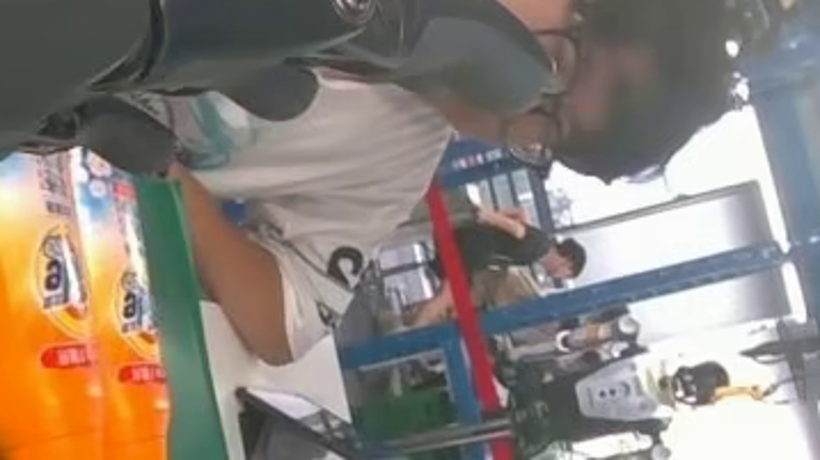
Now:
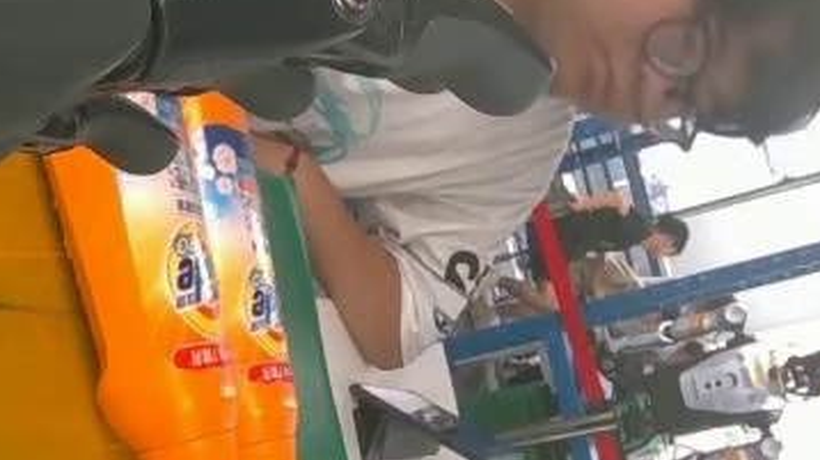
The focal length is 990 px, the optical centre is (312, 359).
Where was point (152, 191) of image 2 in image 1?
[21, 192]
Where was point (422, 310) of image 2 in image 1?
[306, 304]
